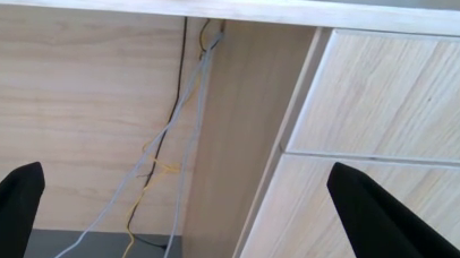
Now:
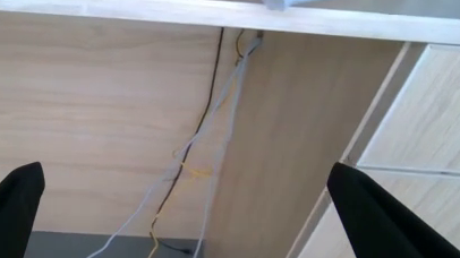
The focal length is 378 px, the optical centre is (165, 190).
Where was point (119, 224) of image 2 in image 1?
[92, 220]
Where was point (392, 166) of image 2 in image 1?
[321, 152]
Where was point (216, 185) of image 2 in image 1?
[191, 180]
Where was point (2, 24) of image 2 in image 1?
out of view
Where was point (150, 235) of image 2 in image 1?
[126, 231]
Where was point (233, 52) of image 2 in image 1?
[197, 47]
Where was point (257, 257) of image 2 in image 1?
[218, 249]
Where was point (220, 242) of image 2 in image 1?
[192, 237]
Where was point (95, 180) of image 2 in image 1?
[70, 176]
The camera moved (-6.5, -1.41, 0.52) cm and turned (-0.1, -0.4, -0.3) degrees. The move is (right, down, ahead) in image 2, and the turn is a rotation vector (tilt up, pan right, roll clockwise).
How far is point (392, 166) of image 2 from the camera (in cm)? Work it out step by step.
Same point in image 1: (321, 152)
Lens distortion: small
Without the rotation = (321, 152) rotated by (0.1, 0.4, 0.3) degrees = (324, 152)
Shift in x = 324 - 392 = -68 px
Pixels from centre = 324 - 165 = 159 px
Depth = (focal length × move right - pixels from centre × move ahead) / shift = (378 × (-6.5) - 159 × 0.52) / (-68) = (-2457 - 82.68) / (-68) = -2539.68 / (-68) = 37.3 cm
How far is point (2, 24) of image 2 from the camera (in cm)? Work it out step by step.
Same point in image 1: out of view, so can't triangulate
Depth ≈ 77.5 cm
